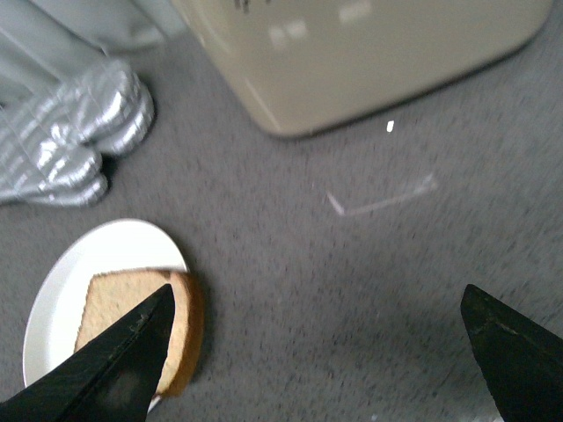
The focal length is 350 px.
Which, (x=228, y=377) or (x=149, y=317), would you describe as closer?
(x=149, y=317)

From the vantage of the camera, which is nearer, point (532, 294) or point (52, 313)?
point (532, 294)

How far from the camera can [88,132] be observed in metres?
0.381

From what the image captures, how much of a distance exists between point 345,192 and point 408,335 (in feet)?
0.379

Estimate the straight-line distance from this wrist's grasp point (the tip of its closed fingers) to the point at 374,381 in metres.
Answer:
0.163

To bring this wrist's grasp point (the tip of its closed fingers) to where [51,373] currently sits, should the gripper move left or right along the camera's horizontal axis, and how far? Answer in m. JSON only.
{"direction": "left", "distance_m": 0.052}

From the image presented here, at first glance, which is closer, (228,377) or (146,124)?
(228,377)

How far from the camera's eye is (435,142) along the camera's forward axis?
0.271 metres

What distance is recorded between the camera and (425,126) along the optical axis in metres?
0.279

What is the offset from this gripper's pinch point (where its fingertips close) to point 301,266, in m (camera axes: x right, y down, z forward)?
(0.007, 0.018, 0.174)

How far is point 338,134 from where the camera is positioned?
30.5 cm

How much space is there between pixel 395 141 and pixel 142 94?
0.915 ft

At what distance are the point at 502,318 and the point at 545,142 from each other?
22.0 cm

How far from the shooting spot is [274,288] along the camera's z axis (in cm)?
27.5

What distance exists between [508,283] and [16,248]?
1.622 feet

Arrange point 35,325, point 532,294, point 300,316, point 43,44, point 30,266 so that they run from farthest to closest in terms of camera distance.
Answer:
point 43,44 → point 30,266 → point 35,325 → point 300,316 → point 532,294

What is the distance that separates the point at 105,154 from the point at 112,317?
189mm

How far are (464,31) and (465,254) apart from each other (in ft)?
0.486

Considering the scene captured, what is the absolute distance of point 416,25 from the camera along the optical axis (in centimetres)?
21.6

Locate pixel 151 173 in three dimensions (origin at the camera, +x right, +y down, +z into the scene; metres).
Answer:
(-0.138, -0.044, 0.372)

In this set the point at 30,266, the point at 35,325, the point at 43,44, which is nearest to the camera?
the point at 35,325

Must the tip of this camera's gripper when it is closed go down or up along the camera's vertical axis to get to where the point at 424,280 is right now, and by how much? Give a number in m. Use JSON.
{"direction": "down", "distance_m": 0.023}

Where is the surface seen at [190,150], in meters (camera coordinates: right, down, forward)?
(-0.095, -0.067, 0.363)

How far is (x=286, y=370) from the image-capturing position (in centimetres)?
25.0

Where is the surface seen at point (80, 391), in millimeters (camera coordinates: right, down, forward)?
(-36, 31, 62)

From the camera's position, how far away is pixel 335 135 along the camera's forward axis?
30.6cm

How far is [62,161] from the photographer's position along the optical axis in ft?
1.233
